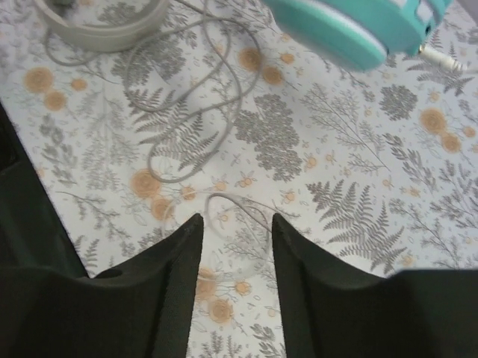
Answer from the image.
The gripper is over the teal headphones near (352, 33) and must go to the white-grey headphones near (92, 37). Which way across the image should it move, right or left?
left

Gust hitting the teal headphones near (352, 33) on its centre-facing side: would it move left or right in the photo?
right

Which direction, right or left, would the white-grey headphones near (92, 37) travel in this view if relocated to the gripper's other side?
right

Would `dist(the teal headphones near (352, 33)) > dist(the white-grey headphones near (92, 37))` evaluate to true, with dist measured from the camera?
no

